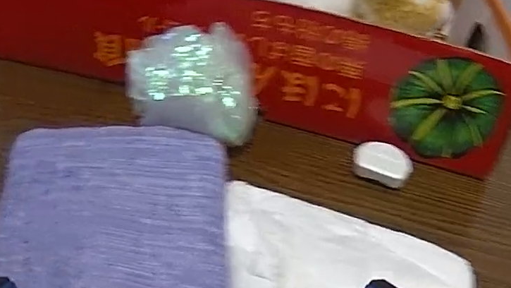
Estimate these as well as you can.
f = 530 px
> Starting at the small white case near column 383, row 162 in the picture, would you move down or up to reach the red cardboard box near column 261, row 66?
up
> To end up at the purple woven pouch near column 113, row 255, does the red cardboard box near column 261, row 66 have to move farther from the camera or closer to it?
closer
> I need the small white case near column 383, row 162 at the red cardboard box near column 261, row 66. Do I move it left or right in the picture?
left
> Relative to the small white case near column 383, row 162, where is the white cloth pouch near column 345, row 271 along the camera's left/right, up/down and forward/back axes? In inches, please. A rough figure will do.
1 inch left; 2 inches down; 2 inches back
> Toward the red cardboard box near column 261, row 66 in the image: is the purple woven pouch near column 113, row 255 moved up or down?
up
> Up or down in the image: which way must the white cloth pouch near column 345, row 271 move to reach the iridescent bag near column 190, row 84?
up
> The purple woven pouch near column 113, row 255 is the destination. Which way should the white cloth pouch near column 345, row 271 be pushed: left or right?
left
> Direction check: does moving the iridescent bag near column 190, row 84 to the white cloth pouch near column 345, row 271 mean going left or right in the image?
right
